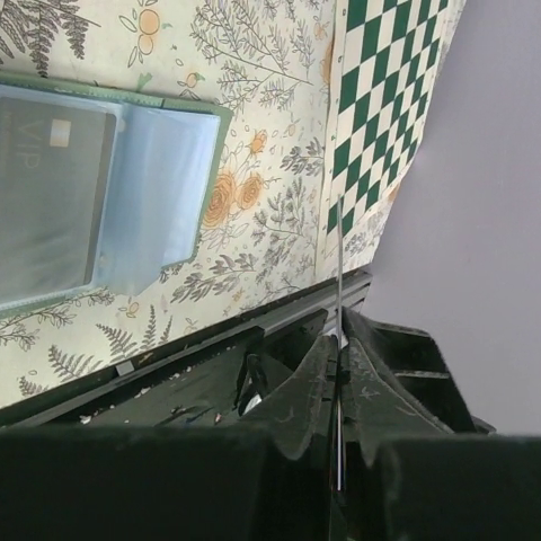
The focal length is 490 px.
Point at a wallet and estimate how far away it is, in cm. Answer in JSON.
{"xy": [53, 209], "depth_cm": 20.8}
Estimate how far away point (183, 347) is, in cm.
37.9
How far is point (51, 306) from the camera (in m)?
0.241
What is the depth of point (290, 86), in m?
0.362
